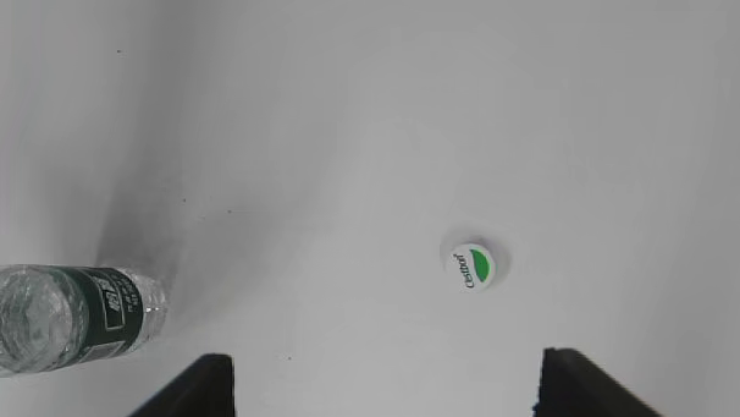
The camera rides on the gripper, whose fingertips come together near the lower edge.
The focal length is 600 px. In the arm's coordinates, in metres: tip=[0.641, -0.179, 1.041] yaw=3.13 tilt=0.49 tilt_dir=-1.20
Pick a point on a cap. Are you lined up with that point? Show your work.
Cap: at (473, 264)
Going straight down, the gripper lands at: (461, 319)
Offset right in the picture ~ 0.008 m
Offset up in the picture ~ 0.035 m
Picture right, in the arm's axes = (cos(yaw), sin(yaw)) = (cos(3.13), sin(3.13)) = (-1.000, 0.012)
Picture up, in the arm's axes = (-sin(yaw), cos(yaw)) = (-0.012, -1.000)
Move = offset right * picture right + offset up * picture up = 0.008 * (-1.000, 0.012) + 0.035 * (-0.012, -1.000) = (-0.008, -0.035) m
Target = tip + move = (0.641, -0.179) + (-0.008, -0.035) = (0.633, -0.214) m
Length of the move = sqrt((-0.008)**2 + (-0.035)**2) = 0.036 m
Lined up (within 0.02 m)? 0.036 >= 0.02, so no
